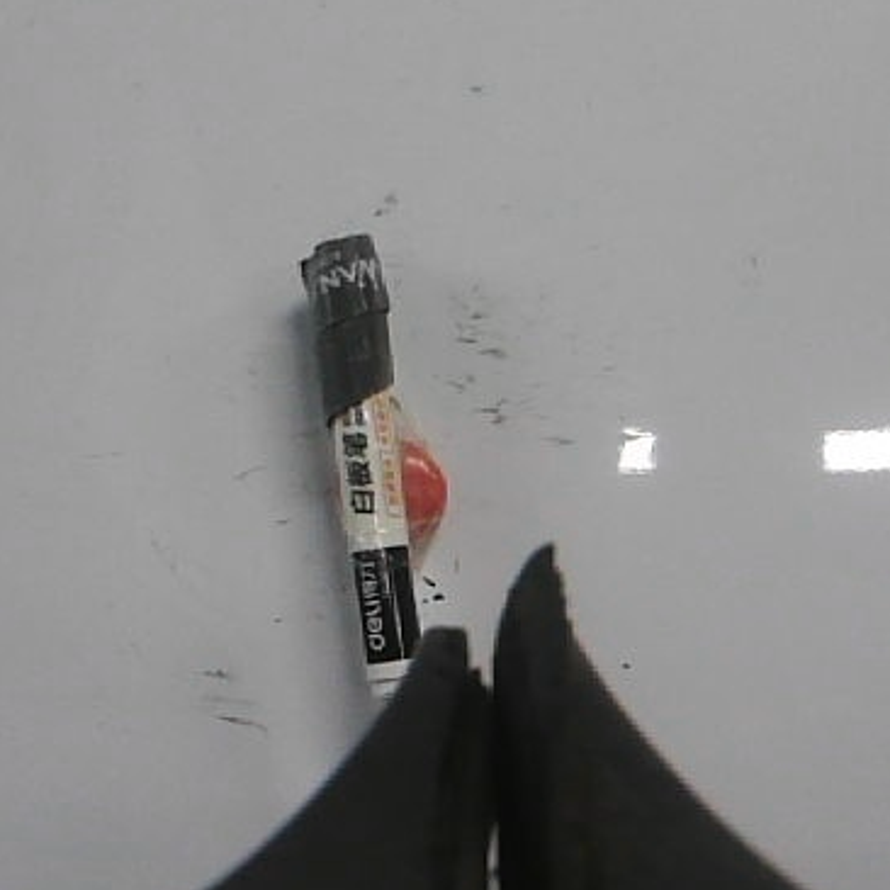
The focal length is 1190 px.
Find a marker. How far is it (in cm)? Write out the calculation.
Position in the image: (341, 273)
Opposite edges: (338, 472), (400, 462)
Apparent size = √((400 − 338)² + (472 − 462)²) = 63 px
Actual size ≈ 1.6 cm
Distance = focal length × actual size ÷ apparent size = 1190 × 1.6 ÷ 63 = 30.2 cm
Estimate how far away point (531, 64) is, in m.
0.330
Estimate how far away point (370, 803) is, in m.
0.085
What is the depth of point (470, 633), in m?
0.321
